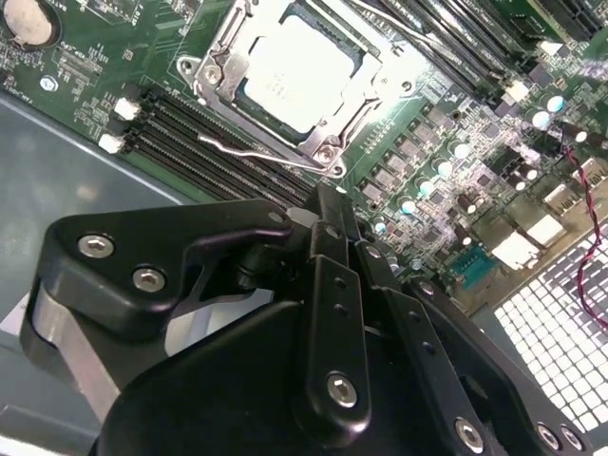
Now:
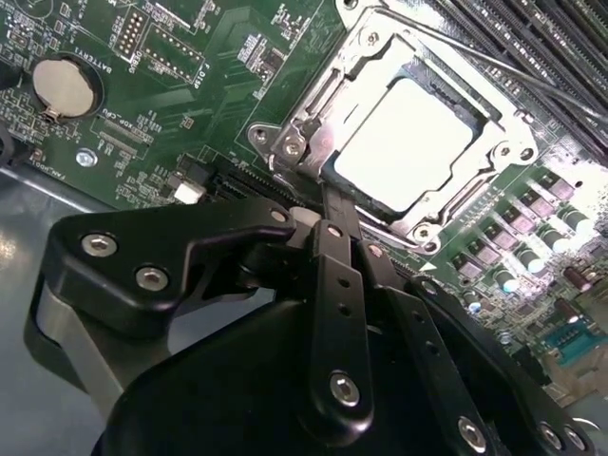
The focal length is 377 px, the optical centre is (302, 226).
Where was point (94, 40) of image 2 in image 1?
out of view
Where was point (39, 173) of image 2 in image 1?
[12, 96]
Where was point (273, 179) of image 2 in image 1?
[197, 103]
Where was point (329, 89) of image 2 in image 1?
[234, 25]
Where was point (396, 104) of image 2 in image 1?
[288, 36]
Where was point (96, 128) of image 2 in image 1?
[56, 58]
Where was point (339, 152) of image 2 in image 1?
[247, 78]
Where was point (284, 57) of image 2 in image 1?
[200, 1]
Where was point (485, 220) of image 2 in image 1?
[382, 147]
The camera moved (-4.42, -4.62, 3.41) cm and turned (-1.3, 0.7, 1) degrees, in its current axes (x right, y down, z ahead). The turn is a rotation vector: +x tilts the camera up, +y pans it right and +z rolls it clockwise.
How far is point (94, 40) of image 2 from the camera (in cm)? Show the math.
In image 1: out of view, so can't triangulate
Depth by eye ≈ 12.9 cm
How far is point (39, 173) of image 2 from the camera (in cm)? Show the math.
In image 1: (12, 96)
Lens distortion: small
With the camera's turn undone = (12, 96) rotated by (1.3, -0.7, -1) degrees = (0, 90)
Shift in y = 90 - 173 = -83 px
Pixels from centre = 90 - 226 = -136 px
Depth = (focal length · move down - pixels from centre · move ahead) / shift = (377 · (-4.62) - (-136) · 3.41) / (-83) = (-1741.74 - (-463.76)) / (-83) = -1277.98 / (-83) = 15.4 cm
